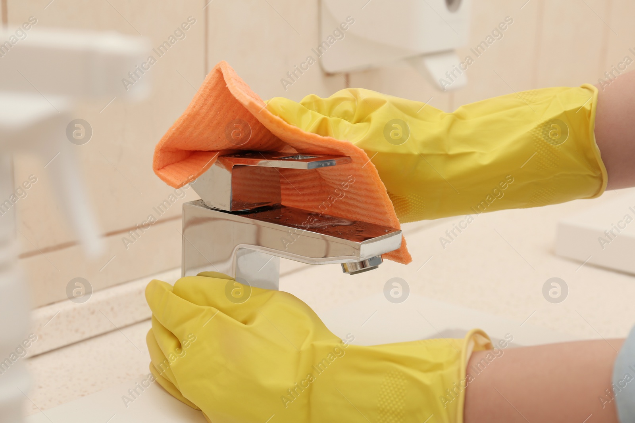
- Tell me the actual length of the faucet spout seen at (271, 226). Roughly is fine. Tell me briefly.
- Roughly 148mm.
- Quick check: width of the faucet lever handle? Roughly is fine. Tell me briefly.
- It's about 38mm across.
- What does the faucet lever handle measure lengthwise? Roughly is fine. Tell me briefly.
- Somewhere around 107mm.
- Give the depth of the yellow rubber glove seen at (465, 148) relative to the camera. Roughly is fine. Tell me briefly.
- 668mm.
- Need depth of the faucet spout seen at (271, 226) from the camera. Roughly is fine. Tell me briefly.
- Its depth is about 573mm.
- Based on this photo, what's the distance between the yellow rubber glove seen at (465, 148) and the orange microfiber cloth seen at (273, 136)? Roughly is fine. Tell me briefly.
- Somewhere around 161mm.
